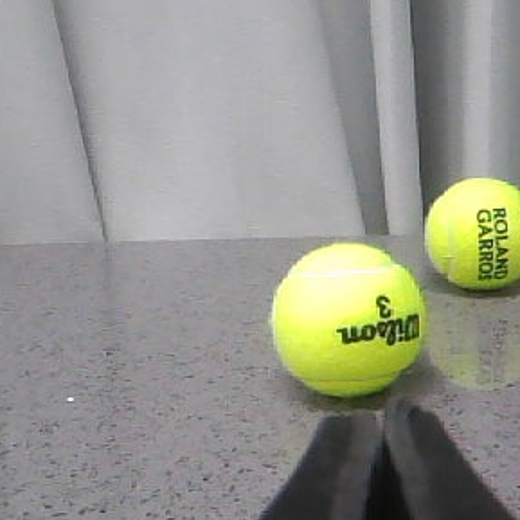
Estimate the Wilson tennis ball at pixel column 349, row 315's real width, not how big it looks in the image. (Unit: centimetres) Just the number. 6.7
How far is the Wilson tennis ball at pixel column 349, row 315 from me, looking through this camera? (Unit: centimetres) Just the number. 36.4
